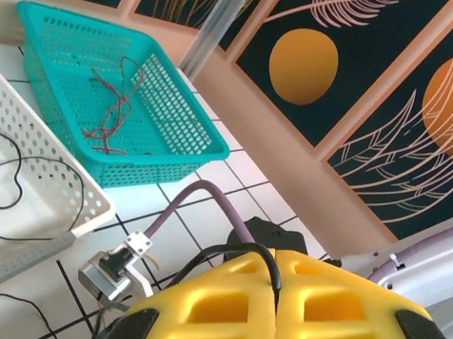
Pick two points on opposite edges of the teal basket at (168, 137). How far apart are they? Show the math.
Actual size ≈ 35.2 cm
Opposite edges: (52, 7), (169, 182)
Size in the image = √((169 - 52)² + (182 - 7)²) = 211 px
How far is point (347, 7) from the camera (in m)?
0.811
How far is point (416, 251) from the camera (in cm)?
33.3
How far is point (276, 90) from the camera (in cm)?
91.6
